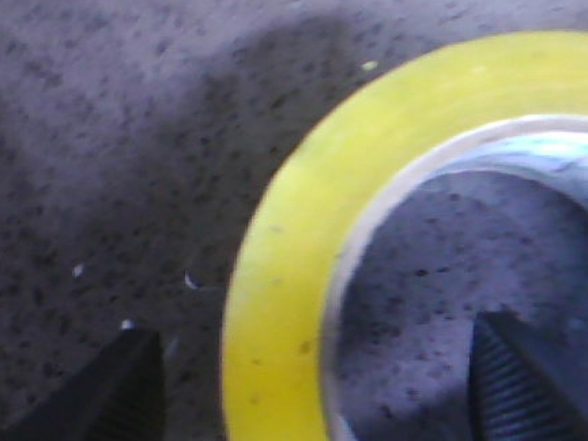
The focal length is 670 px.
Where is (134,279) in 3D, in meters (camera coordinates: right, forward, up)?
(-0.036, 0.156, -0.013)

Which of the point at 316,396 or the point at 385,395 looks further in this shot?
the point at 385,395

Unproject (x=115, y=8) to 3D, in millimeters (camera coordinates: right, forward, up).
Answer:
(-43, 163, 51)

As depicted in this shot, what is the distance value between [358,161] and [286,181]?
0.012m

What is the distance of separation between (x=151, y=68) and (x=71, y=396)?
9.4 centimetres

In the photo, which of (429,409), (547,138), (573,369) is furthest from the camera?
(429,409)

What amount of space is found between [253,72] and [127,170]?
0.124ft

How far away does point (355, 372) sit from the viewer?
6.01 inches

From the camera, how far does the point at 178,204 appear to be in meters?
0.158

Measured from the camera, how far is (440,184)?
0.155m

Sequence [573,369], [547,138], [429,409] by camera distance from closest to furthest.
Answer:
[573,369], [547,138], [429,409]

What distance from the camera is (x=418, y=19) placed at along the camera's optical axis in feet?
0.533

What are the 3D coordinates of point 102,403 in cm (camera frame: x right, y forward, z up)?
(-2.4, 8.6, -2.3)

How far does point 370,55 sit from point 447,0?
0.025m

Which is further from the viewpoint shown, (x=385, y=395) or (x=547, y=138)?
(x=385, y=395)

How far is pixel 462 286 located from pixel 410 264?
13mm

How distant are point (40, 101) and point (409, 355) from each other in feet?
0.342

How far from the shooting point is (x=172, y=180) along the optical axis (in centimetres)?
15.9

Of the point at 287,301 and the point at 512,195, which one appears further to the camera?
the point at 512,195

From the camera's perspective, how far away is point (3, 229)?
6.22 inches

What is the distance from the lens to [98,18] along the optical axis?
0.162 metres

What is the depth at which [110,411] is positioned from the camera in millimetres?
88

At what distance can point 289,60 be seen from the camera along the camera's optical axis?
0.529 ft
